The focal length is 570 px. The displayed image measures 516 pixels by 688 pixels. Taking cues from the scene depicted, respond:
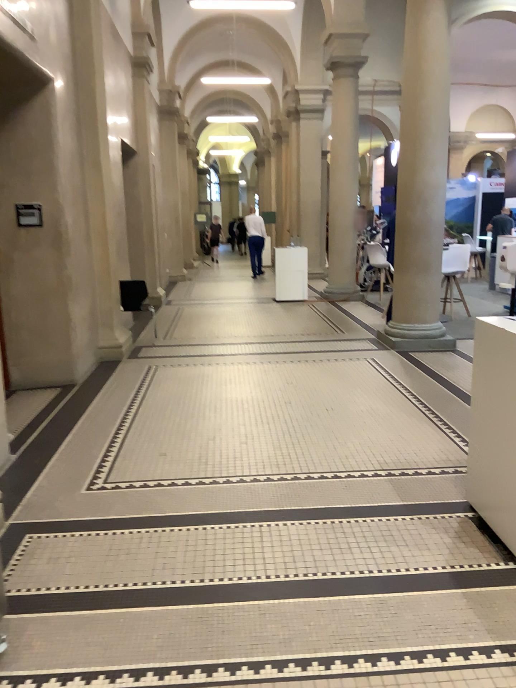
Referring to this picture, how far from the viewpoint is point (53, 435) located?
3992mm

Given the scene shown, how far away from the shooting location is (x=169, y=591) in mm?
2309

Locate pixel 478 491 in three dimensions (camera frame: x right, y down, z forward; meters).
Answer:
(1.09, 0.76, 2.81)

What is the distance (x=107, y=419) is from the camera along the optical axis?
426 cm

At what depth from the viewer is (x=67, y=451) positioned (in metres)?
3.71

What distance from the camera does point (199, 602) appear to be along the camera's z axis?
7.37 feet

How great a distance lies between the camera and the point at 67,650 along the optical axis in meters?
2.00

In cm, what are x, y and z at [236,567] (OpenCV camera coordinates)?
(-9, 99, 245)

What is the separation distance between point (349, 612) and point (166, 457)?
1741 mm

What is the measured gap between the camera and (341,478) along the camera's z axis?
328cm

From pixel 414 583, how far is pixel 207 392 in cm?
281

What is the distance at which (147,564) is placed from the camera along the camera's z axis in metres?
2.49

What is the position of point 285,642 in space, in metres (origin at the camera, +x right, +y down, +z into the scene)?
(0.10, 1.08, 2.02)

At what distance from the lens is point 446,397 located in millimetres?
4488

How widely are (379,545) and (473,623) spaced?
1.87 feet

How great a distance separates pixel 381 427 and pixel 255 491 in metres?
1.27

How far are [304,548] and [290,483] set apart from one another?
65 centimetres
